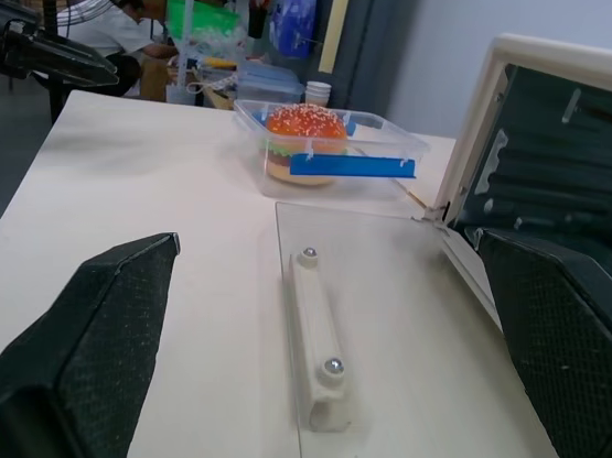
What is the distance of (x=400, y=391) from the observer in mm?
243

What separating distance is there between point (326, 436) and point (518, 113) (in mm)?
274

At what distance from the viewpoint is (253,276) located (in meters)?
0.319

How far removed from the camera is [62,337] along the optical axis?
61 millimetres

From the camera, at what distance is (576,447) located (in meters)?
0.067

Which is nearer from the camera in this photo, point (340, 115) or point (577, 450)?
point (577, 450)

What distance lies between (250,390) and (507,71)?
0.284 meters

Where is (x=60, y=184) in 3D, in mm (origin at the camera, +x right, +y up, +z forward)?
(-217, 39, 384)

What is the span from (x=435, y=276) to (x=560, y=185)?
136mm

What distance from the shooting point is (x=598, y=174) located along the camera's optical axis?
14.56 inches

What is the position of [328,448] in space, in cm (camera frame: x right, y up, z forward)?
(1.0, -10.3, 20.5)

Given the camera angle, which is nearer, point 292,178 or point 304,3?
point 292,178

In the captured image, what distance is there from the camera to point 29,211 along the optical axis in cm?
34.0

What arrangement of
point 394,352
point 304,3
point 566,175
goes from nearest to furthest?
point 394,352, point 566,175, point 304,3

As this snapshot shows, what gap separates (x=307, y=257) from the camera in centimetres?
29.2

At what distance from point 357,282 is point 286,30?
3.549 ft

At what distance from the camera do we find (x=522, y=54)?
0.943ft

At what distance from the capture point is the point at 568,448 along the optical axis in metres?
0.069

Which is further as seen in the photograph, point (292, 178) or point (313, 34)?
point (313, 34)

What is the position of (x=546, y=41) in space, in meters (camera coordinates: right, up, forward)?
(0.152, 0.119, 0.268)

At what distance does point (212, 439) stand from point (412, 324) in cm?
15.5

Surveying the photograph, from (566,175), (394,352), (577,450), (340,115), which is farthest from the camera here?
(340,115)

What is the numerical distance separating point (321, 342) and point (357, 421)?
4.3 centimetres
